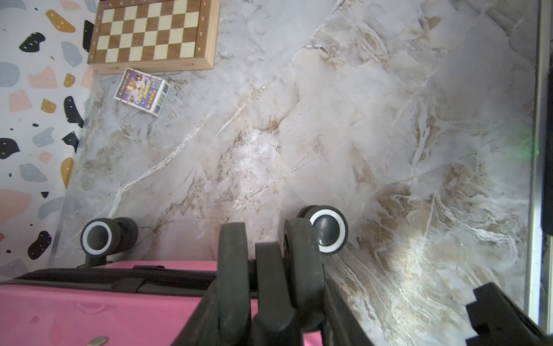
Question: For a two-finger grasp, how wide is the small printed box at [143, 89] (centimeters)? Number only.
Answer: 5.8

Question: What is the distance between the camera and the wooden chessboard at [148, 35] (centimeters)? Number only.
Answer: 33.3

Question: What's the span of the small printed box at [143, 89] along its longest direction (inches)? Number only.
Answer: 3.5

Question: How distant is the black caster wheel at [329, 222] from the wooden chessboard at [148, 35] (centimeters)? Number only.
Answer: 41.0

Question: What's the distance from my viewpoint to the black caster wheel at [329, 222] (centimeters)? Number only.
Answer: 23.5

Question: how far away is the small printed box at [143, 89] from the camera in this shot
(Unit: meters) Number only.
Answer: 0.335

